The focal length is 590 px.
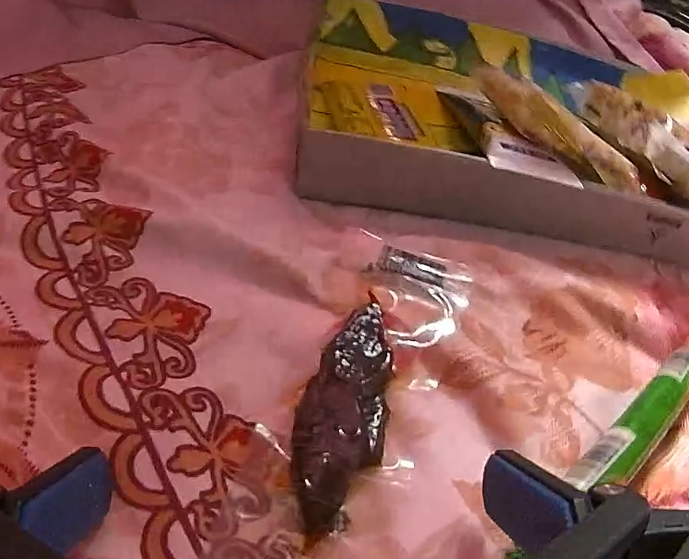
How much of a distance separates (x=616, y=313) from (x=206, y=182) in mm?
187

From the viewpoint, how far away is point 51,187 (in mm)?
217

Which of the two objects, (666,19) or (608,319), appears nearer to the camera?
(608,319)

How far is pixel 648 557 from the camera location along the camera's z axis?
0.08 meters

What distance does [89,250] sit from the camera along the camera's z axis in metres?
0.20

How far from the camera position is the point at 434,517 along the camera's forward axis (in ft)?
0.51

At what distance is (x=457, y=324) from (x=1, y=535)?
17.0 centimetres

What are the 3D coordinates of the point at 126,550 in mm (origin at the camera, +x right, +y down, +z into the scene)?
(-52, 66, 125)

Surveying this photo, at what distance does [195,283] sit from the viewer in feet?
0.65

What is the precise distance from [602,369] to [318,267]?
0.387 feet

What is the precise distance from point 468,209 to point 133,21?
29.6 cm

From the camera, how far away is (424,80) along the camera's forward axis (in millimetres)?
399

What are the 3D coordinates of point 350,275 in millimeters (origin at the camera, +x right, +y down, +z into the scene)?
(2, -2, 218)

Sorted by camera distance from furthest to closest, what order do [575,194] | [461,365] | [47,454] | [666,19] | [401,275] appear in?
[666,19] → [575,194] → [401,275] → [461,365] → [47,454]

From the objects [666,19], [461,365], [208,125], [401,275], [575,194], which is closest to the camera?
[461,365]

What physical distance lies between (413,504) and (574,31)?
56.6cm

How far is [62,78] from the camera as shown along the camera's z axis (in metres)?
0.29

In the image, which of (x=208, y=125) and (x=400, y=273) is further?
(x=208, y=125)

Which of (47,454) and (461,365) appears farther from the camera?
(461,365)

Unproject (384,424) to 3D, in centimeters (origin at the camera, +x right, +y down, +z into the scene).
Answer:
(1.2, 4.3, 17.2)

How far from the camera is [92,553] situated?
0.397 ft

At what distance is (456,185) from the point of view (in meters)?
0.25

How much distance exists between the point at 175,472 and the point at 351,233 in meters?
0.13
